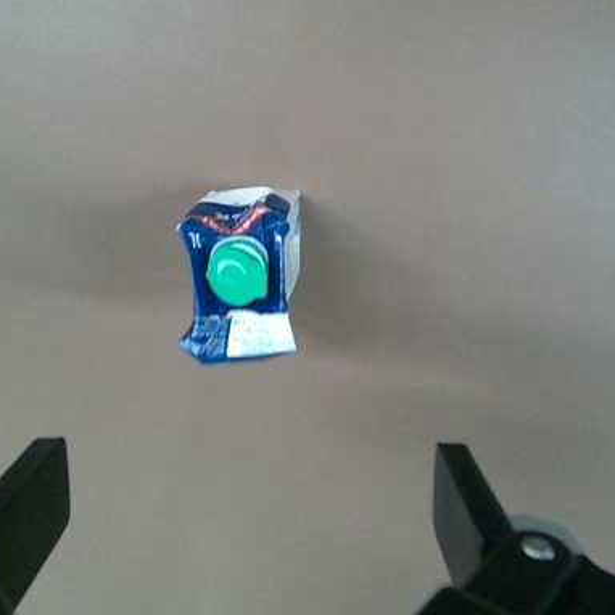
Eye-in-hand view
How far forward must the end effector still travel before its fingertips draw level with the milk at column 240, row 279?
6.2 inches.
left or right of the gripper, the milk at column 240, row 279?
Left.
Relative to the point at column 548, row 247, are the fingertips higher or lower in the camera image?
Lower.
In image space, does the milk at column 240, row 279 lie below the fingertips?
No.
